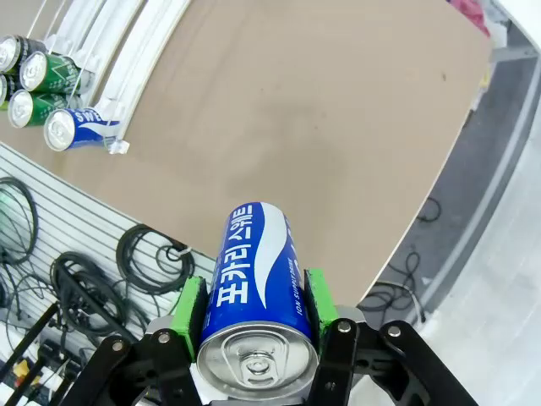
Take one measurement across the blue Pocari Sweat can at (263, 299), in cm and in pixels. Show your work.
Actual span ≈ 4.2 cm
Edges: (207, 311), (301, 292)
Span in pixels = √((301 − 207)² + (311 − 292)²) = 96 px
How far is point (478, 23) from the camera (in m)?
1.022
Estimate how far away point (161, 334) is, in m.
0.104
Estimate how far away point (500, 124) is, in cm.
135.7
